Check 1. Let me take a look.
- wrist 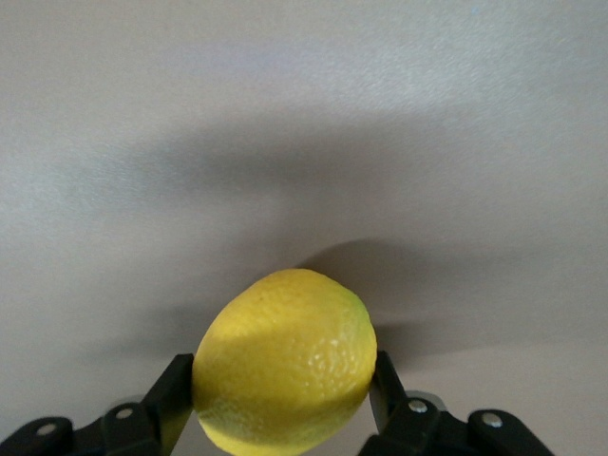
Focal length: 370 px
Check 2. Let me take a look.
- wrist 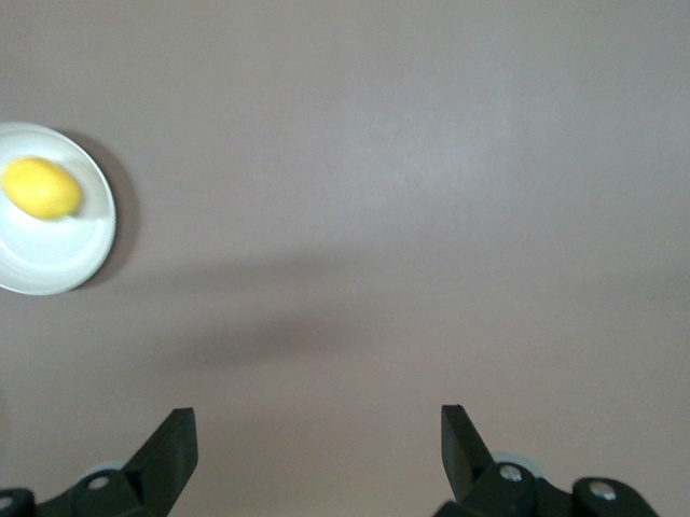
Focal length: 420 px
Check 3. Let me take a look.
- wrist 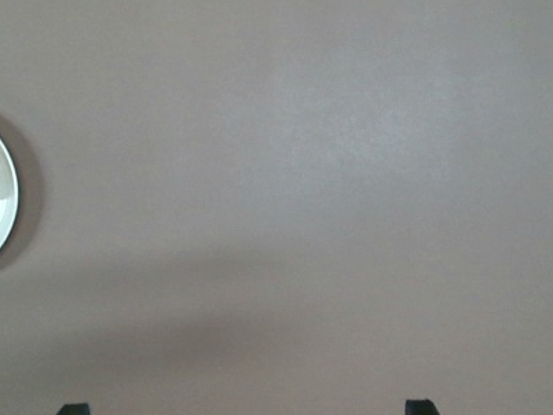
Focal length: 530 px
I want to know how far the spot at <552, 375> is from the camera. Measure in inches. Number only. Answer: 23.8
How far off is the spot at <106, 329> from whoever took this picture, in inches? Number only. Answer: 23.6
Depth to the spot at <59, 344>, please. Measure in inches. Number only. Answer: 23.7
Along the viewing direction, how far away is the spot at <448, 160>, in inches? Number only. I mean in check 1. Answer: 5.9
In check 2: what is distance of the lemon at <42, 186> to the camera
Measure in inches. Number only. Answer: 17.7
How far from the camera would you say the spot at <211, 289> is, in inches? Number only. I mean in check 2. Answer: 20.6
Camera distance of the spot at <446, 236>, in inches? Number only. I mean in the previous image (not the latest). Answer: 20.2
